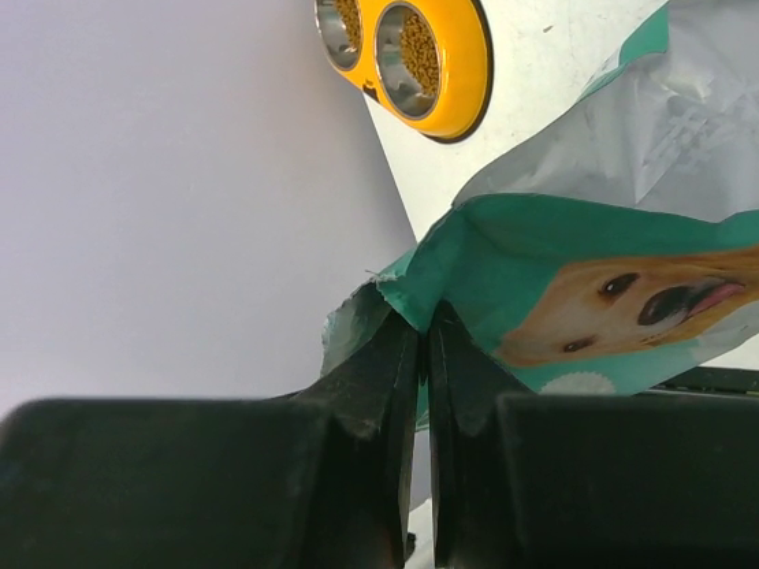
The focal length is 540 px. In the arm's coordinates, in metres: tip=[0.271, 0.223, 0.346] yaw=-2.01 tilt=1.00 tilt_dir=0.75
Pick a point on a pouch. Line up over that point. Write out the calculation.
Pouch: at (657, 242)
Spot straight below the gripper: right of the picture
Offset right in the picture ≈ 0.026 m (measured in the arm's xy plane; from this camera angle, the point appears left of the landing spot)
Offset up in the picture ≈ 0.011 m
Picture right, in the arm's axes = (cos(yaw), sin(yaw)) = (cos(-2.01), sin(-2.01)) = (-0.425, -0.905)
Picture up, in the arm's axes = (-sin(yaw), cos(yaw)) = (0.905, -0.425)
Move = offset right * picture right + offset up * picture up = 0.026 * (-0.425, -0.905) + 0.011 * (0.905, -0.425) = (-0.001, -0.028) m
Goal = tip + move = (0.271, 0.223) + (-0.001, -0.028) = (0.270, 0.195) m
Length of the move = sqrt((-0.001)^2 + (-0.028)^2) = 0.028 m
Lined up to begin with (within 0.02 m)? 0.028 >= 0.02, so no
